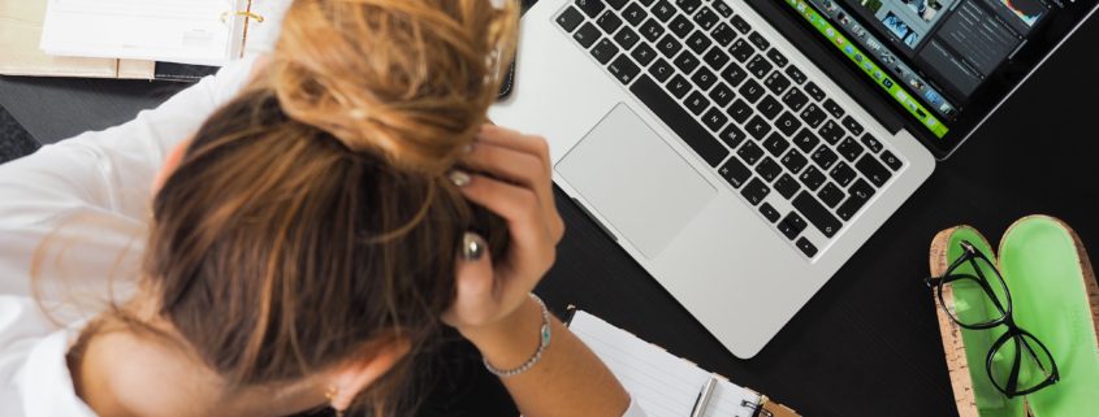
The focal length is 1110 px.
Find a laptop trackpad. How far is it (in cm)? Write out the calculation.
Pixel: (636, 181)
Opposite edges: (587, 135), (686, 225)
Span in the image = √((686 − 587)² + (225 − 135)²) = 134 px
Real span ≈ 10.3 cm
Depth = focal length × real span / span in the image = 1110 × 10.3 / 134 = 85.3 cm
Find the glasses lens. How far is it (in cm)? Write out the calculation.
Pixel: (976, 294)
Opposite edges: (961, 263), (990, 325)
Span in the image = √((990 − 961)² + (325 − 263)²) = 68 px
Real span ≈ 5.2 cm
Depth = focal length × real span / span in the image = 1110 × 5.2 / 68 = 84.9 cm
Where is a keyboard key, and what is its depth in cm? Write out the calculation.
Pixel: (679, 121)
Opposite edges: (636, 81), (722, 160)
Span in the image = √((722 − 636)² + (160 − 81)²) = 117 px
Real span ≈ 9.1 cm
Depth = focal length × real span / span in the image = 1110 × 9.1 / 117 = 86.3 cm
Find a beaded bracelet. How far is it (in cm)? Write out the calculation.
Pixel: (537, 353)
Opposite edges: (506, 377), (548, 309)
Span in the image = √((548 − 506)² + (377 − 309)²) = 80 px
Real span ≈ 5.3 cm
Depth = focal length × real span / span in the image = 1110 × 5.3 / 80 = 73.5 cm
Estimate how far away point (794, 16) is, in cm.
85.3
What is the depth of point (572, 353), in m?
0.763
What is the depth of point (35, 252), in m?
0.732
